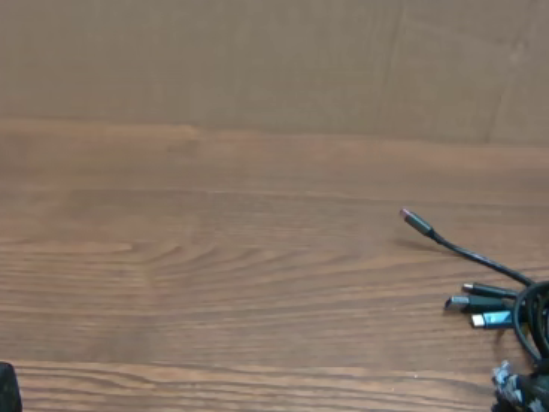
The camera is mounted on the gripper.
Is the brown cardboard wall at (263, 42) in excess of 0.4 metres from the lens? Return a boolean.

True

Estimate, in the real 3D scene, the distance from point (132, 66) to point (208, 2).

0.115 metres.

